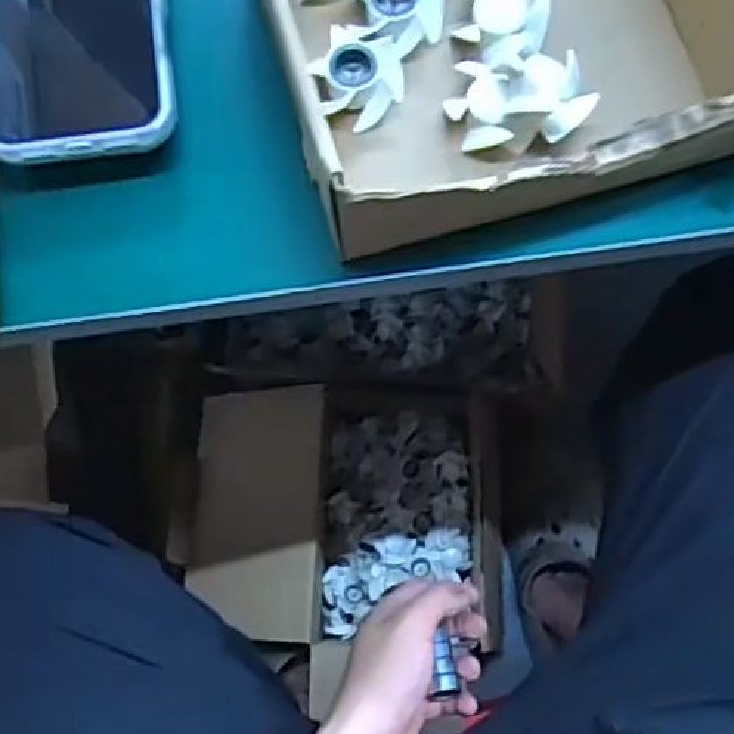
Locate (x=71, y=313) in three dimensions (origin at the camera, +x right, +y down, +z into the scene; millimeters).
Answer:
(-132, -23, 380)

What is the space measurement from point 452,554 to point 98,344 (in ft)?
1.61

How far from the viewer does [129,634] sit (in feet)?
1.70

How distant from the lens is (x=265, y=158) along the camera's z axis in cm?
40.4

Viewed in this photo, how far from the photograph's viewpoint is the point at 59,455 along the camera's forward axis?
952 mm

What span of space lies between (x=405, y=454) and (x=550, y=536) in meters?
0.19

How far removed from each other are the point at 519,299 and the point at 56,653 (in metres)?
0.65

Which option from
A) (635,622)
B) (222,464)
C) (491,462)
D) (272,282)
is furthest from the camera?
(491,462)

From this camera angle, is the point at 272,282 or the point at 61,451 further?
the point at 61,451

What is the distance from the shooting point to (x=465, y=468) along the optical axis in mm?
948

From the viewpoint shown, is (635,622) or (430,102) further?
(635,622)

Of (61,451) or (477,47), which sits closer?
(477,47)

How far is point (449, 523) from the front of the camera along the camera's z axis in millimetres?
947

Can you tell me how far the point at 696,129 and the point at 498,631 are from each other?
2.469ft

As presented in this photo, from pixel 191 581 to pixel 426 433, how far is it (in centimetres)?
30.8

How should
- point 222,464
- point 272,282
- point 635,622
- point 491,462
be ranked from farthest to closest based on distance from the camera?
point 491,462 → point 222,464 → point 635,622 → point 272,282

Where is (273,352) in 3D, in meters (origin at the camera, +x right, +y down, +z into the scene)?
(-0.110, -0.017, 1.003)

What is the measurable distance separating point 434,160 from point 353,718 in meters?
0.30

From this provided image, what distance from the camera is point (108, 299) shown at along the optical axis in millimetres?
385

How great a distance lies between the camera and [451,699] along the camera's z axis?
532mm

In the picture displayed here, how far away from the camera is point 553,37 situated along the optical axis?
418mm

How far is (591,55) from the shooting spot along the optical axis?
412mm

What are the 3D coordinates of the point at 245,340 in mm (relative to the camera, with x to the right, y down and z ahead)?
(-142, -31, 992)
